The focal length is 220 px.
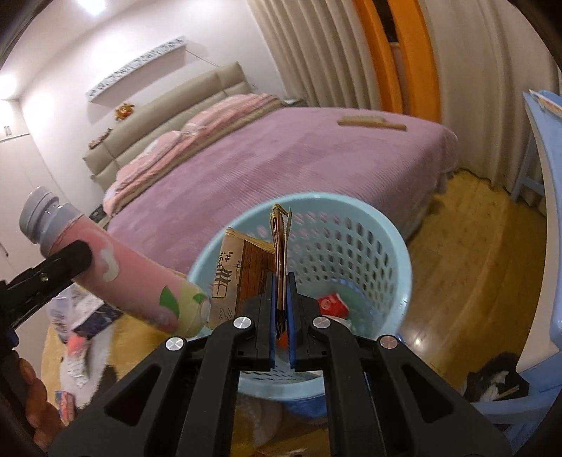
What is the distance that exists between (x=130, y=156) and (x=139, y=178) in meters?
0.573

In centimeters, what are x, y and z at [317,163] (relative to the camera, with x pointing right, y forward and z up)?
(12.5, 71.9, 22.5)

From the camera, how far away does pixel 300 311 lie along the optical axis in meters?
0.094

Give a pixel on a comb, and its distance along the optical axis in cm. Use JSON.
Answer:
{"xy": [370, 123], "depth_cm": 81.5}

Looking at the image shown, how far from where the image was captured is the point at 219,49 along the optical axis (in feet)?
5.626

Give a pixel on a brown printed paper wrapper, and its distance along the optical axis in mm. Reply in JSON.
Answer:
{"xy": [279, 243], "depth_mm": 129}

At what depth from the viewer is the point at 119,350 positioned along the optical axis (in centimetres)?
18.6

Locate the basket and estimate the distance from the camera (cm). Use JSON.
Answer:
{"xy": [393, 260], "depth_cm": 19.6}

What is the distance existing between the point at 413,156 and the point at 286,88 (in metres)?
2.213

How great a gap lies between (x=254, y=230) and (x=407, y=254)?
0.717 feet

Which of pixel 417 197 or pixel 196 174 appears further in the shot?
pixel 196 174

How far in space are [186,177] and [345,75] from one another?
1509mm

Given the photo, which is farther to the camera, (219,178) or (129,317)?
(219,178)

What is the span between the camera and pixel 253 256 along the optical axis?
0.128m

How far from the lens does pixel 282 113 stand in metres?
1.449

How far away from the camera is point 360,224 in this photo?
0.263 m

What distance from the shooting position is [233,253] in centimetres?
12.5

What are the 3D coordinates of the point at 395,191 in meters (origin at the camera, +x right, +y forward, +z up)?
(0.346, 0.584, 0.114)

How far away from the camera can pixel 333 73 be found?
1.524 m

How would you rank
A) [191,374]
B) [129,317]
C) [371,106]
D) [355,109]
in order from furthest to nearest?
[371,106]
[355,109]
[129,317]
[191,374]
